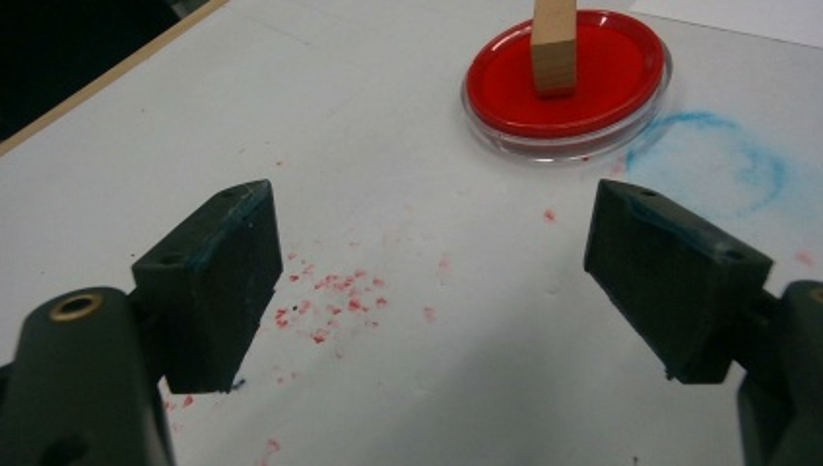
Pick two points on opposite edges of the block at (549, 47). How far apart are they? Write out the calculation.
Actual size ≈ 1.5 cm
Edge pixels: (530, 47), (575, 47)
Apparent size = 575 − 530 = 45 px
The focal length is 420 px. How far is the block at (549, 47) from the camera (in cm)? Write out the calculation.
Depth = focal length × actual size ÷ apparent size = 420 × 1.5 ÷ 45 = 14.0 cm
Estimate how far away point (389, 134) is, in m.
0.202
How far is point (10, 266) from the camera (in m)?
0.234
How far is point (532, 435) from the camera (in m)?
0.113
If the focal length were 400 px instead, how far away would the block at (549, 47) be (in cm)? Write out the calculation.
Depth = focal length × actual size ÷ apparent size = 400 × 1.5 ÷ 45 = 13.3 cm
